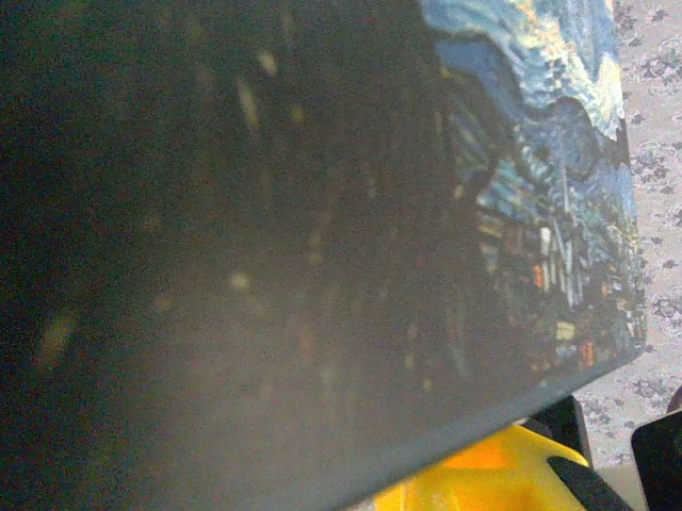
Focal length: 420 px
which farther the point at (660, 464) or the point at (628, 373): the point at (628, 373)
